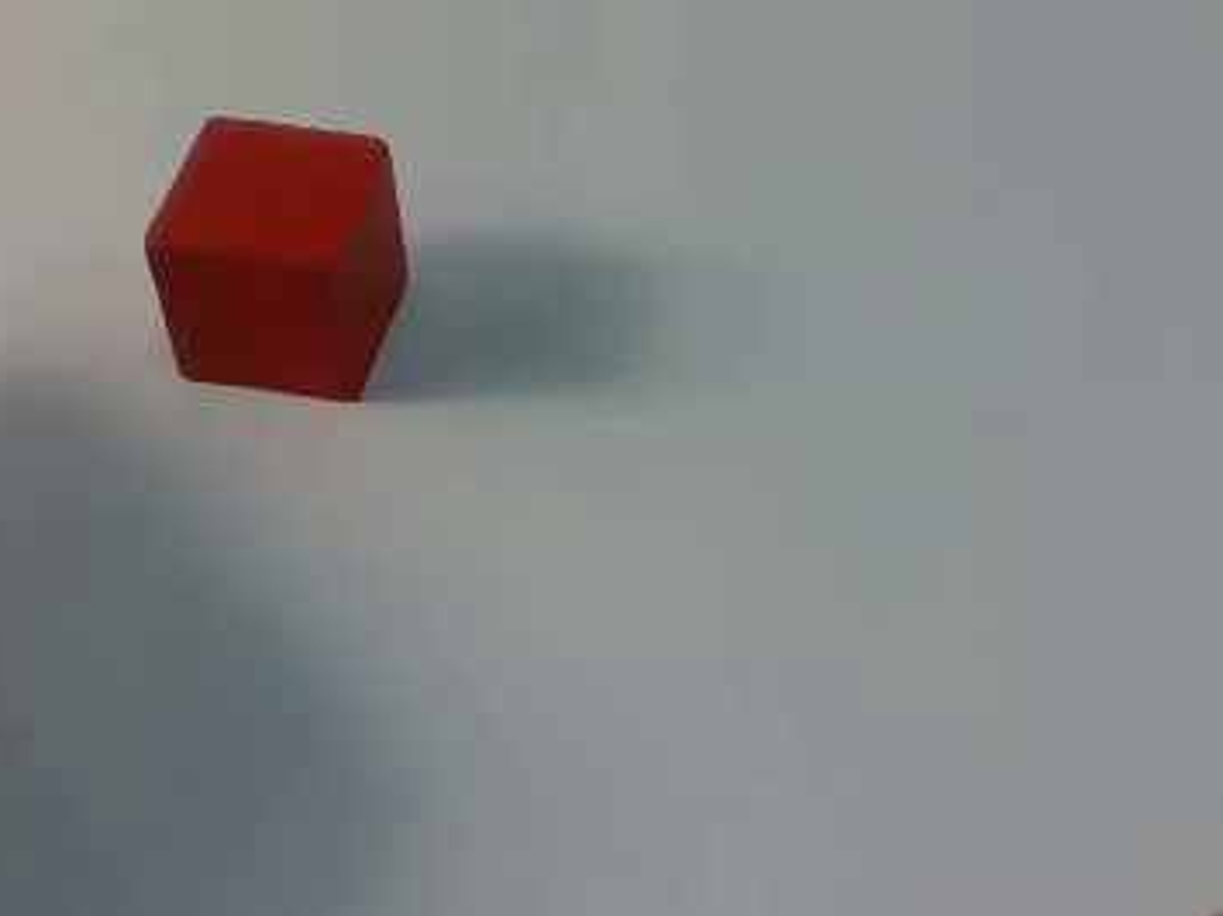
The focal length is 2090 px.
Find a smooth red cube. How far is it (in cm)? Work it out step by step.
Position in the image: (273, 239)
Opposite edges: (259, 389), (295, 129)
Span in pixels = √((295 - 259)² + (389 - 129)²) = 262 px
True span ≈ 6.6 cm
Depth = focal length · true span / span in pixels = 2090 · 6.6 / 262 = 52.6 cm
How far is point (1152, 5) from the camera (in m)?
0.62
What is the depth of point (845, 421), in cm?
52.1
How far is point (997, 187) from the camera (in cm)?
57.4
